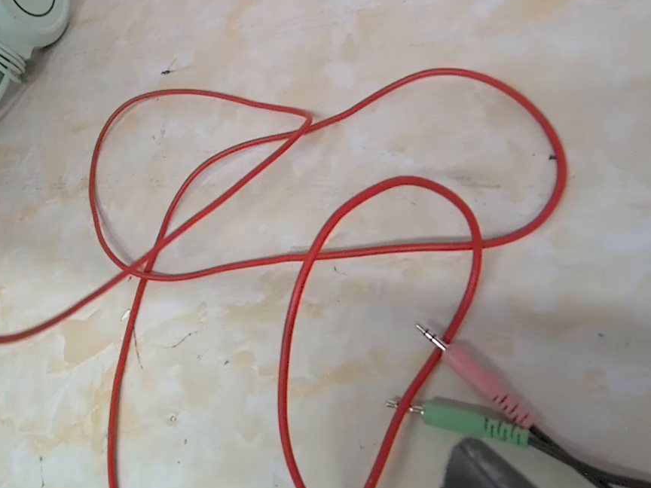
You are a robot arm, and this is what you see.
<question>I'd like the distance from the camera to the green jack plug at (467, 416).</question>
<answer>21.4 centimeters</answer>
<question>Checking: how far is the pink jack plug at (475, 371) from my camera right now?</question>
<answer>22.0 centimeters</answer>
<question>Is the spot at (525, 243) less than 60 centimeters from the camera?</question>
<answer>yes</answer>
